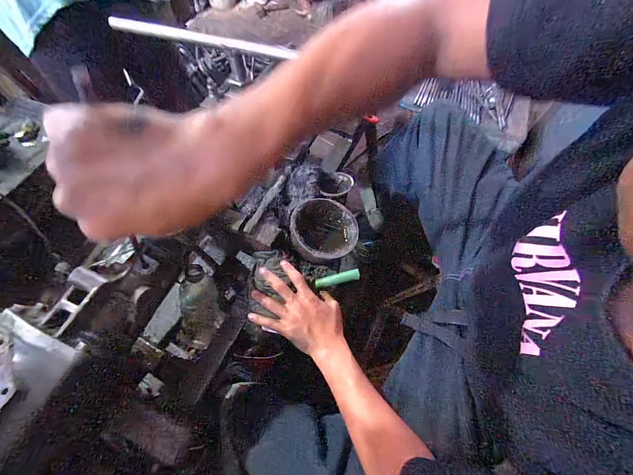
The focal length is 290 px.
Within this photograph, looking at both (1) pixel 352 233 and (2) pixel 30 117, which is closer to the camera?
(1) pixel 352 233

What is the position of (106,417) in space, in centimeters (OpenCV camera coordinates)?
(-32.1, 27.5, 43.9)

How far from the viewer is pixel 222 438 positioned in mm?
570

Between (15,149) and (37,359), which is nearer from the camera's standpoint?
(37,359)

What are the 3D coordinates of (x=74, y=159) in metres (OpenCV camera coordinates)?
(-0.133, -0.043, 0.158)

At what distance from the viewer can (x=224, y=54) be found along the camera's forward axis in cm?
45.8

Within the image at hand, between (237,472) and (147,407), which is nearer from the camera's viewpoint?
(147,407)

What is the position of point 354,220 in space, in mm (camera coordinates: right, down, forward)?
(73, -32, 554)

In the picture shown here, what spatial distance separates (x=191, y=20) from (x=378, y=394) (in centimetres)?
200.6

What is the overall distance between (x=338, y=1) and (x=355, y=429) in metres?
2.265

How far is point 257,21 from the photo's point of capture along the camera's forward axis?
233.5 centimetres

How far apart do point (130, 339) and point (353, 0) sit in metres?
2.735

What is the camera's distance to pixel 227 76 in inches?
19.24

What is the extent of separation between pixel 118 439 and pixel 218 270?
1.010 feet

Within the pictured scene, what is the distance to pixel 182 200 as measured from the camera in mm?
187

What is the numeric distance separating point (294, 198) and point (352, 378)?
32.7 centimetres

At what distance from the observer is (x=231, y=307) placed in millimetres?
608

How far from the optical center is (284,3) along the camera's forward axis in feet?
7.363

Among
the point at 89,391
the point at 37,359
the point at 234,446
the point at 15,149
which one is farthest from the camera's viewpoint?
the point at 15,149

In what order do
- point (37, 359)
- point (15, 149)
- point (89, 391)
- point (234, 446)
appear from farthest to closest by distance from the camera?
point (15, 149) → point (234, 446) → point (89, 391) → point (37, 359)

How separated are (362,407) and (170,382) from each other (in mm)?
351

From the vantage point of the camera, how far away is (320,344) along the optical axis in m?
0.452

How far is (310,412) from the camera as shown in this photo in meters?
0.635
